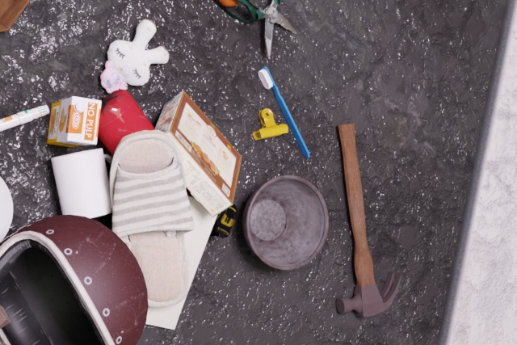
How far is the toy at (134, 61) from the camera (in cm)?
109.5
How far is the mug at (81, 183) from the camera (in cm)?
106.0
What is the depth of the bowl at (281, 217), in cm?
116.4
